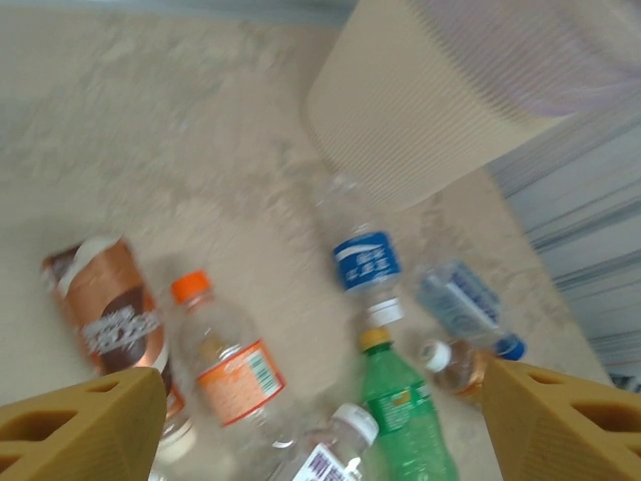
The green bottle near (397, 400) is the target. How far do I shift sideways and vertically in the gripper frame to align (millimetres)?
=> right by 69 mm; down by 206 mm
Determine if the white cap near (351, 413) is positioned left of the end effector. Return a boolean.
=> false
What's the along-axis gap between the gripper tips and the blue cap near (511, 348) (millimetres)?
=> around 288 mm
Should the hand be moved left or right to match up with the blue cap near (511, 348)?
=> right
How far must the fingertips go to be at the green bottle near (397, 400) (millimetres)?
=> around 279 mm
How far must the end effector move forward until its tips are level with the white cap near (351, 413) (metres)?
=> around 0.166 m
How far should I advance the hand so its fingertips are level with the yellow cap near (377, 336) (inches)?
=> around 9.2 in
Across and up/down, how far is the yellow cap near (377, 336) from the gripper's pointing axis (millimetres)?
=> right by 57 mm; down by 184 mm
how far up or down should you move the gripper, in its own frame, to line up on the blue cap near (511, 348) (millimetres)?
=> down by 247 mm
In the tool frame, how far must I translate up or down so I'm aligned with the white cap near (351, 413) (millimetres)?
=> down by 211 mm
